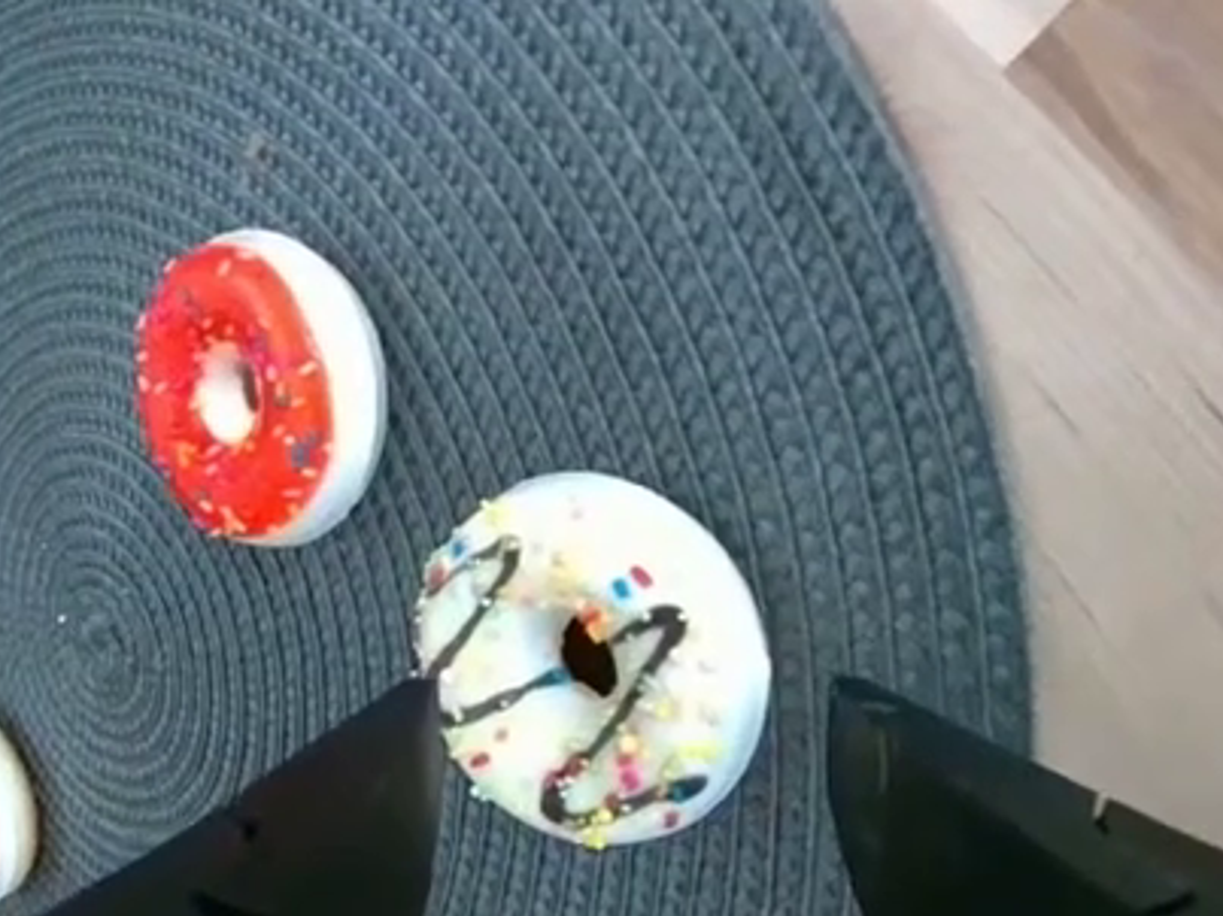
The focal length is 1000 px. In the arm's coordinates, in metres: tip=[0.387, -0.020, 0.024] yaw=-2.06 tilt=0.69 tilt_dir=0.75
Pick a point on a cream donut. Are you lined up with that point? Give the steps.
Cream donut: at (590, 653)
Where the gripper would land, going straight down: (679, 708)
Offset right in the image ≈ -0.014 m
Offset up in the image ≈ 0.004 m
Image right, in the arm's axes = (cos(yaw), sin(yaw)) = (cos(-2.06), sin(-2.06)) = (-0.470, -0.883)
Image up, in the arm's axes = (-sin(yaw), cos(yaw)) = (0.883, -0.470)
Move = offset right × image right + offset up × image up = -0.014 × (-0.470, -0.883) + 0.004 × (0.883, -0.470) = (0.010, 0.010) m
Target = tip + move = (0.387, -0.020) + (0.010, 0.010) = (0.397, -0.010) m
Length of the move = √(0.010² + 0.010²) = 0.014 m
Lined up (within 0.02 m)? 0.014 < 0.02, so yes
